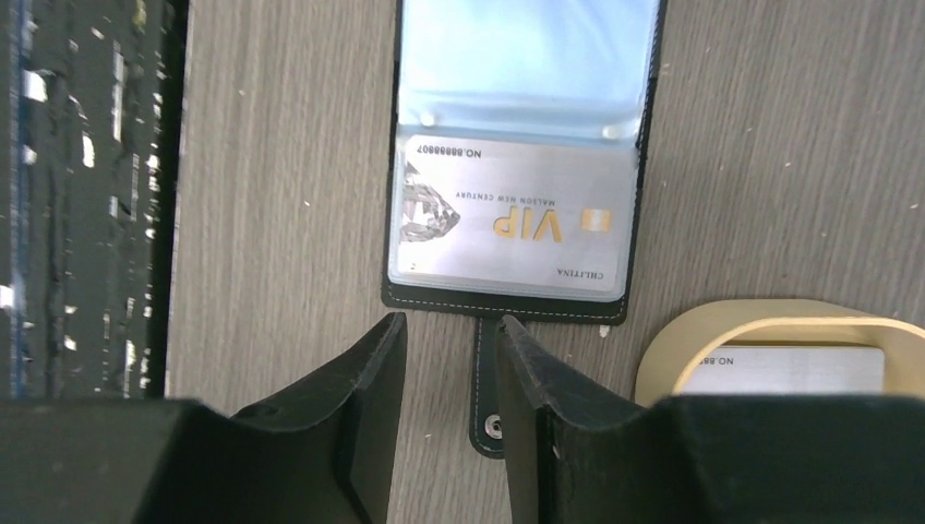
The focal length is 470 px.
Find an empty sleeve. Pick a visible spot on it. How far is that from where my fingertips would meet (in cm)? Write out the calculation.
Where the fingertips would meet: pixel (447, 325), depth ≈ 14.9 cm
Empty sleeve: pixel (524, 67), depth ≈ 18.0 cm
Forward = object depth − fingertip depth = 18.0 − 14.9 = 3.1 cm
Right of the fingertips ≈ 2.9 cm
Down from the fingertips ≈ -9.5 cm
Straight-line distance = √(forward² + right² + down²) = √(3.1² + 2.9² + (-9.5)²) = 10.4 cm
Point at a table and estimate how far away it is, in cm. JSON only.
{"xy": [274, 217], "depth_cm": 20.3}
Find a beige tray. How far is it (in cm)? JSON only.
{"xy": [667, 360], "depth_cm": 17.2}
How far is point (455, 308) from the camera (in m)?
0.193
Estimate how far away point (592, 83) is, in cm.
17.9
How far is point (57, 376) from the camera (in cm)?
21.7
